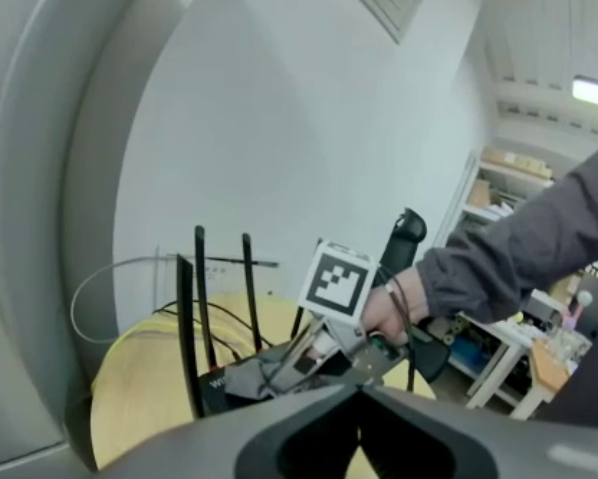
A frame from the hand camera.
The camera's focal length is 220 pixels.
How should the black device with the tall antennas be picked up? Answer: By its body, not the antennas.
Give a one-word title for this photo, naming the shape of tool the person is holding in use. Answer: Gripper
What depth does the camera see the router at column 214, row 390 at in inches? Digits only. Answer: 8.8
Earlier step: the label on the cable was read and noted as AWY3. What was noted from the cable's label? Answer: The cable's label was noted as AWY3.
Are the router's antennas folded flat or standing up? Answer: The router's antennas are standing up.
